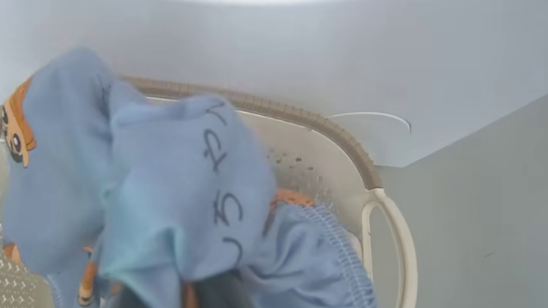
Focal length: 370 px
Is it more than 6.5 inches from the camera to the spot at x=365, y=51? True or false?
true
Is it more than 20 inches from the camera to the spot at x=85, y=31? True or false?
false
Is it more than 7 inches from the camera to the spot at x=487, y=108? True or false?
true
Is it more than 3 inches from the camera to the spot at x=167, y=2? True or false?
true
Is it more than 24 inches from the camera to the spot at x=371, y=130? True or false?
false
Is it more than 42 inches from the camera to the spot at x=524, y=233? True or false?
false
